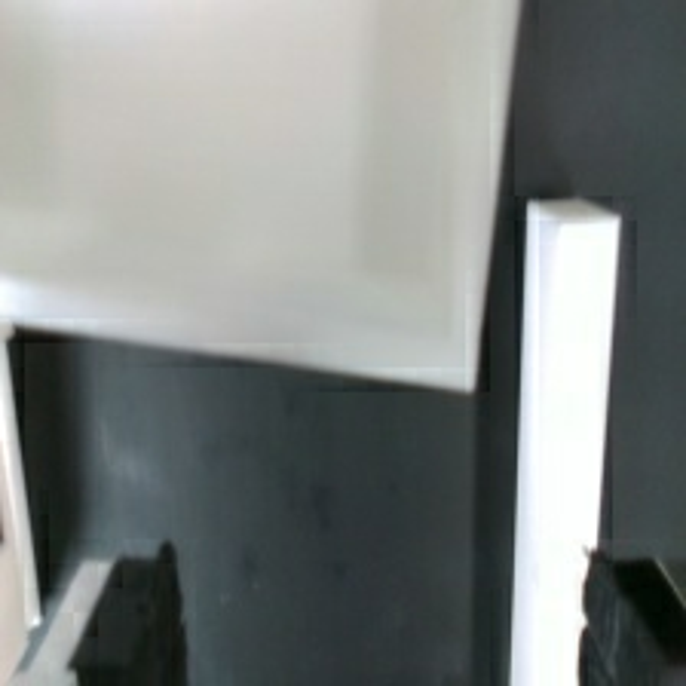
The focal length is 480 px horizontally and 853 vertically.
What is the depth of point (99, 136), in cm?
18.7
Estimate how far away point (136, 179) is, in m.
0.191
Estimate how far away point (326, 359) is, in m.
0.205
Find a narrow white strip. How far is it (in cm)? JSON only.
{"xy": [574, 246], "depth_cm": 17.1}
